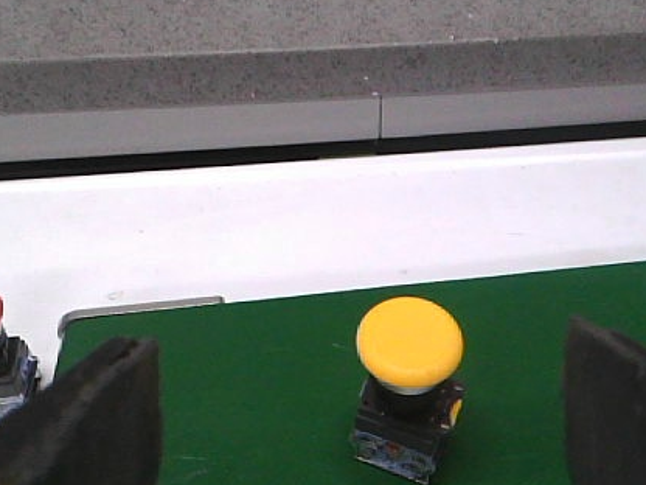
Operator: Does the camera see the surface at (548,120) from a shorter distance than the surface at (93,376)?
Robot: nope
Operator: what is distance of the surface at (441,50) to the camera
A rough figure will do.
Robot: 50 centimetres
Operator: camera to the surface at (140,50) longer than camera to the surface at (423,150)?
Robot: nope
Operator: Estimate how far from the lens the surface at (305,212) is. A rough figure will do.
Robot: 53 centimetres
